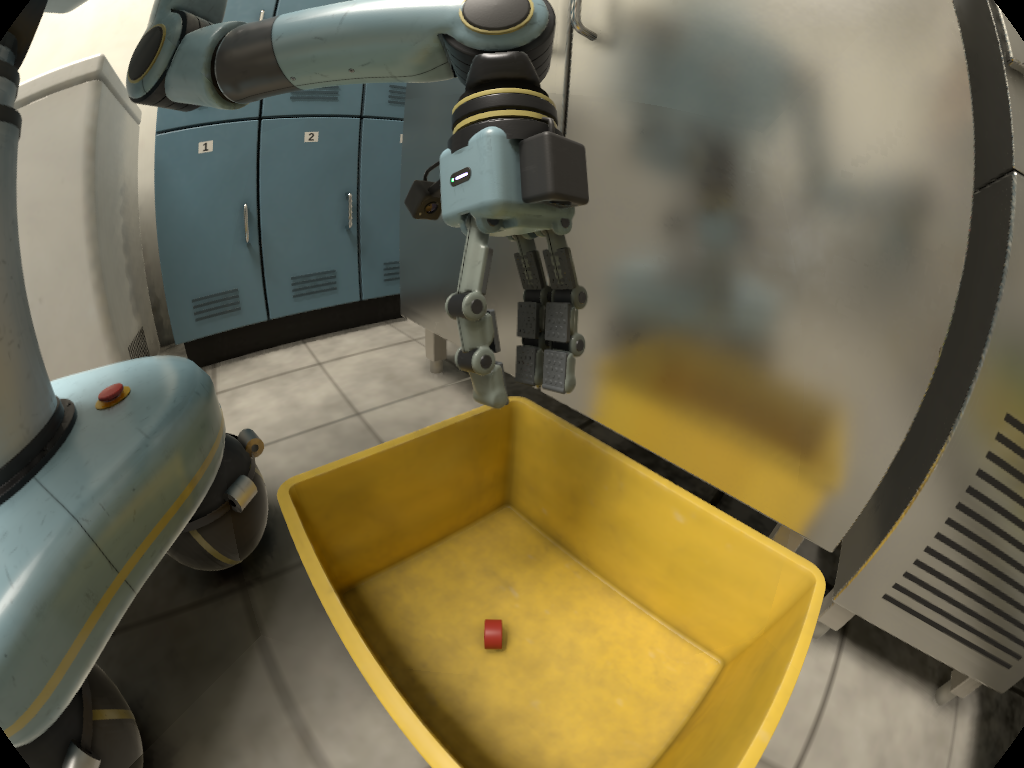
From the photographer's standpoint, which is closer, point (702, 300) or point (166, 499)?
point (166, 499)

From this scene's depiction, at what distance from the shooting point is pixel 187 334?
0.729 meters

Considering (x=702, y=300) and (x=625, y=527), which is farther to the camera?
(x=625, y=527)

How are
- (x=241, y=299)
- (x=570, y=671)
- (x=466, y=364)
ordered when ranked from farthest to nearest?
1. (x=241, y=299)
2. (x=570, y=671)
3. (x=466, y=364)

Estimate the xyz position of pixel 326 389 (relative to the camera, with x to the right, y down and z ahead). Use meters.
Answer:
(-0.429, 0.013, 0.786)

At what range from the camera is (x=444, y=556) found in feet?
1.412

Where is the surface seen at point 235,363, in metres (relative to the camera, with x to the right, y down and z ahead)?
(-0.804, -0.060, 0.872)

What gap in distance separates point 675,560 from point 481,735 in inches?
10.18

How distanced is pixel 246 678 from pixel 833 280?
68.1cm

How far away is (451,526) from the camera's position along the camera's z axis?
455 millimetres

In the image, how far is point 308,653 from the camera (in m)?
0.282

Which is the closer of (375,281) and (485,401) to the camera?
(485,401)

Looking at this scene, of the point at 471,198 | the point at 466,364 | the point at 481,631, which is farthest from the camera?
the point at 481,631

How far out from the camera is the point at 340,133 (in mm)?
803

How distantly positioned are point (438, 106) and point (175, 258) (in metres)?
0.759

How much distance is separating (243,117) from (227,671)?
44.46 inches

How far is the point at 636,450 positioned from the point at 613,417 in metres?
0.255

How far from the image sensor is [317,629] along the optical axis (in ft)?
1.022

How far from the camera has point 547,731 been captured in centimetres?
23.9

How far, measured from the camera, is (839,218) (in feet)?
0.658

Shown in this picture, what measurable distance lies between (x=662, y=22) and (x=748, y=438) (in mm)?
451

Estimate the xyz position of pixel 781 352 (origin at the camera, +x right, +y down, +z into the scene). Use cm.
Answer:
(24.7, -2.9, 27.7)

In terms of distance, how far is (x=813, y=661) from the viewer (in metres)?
0.258
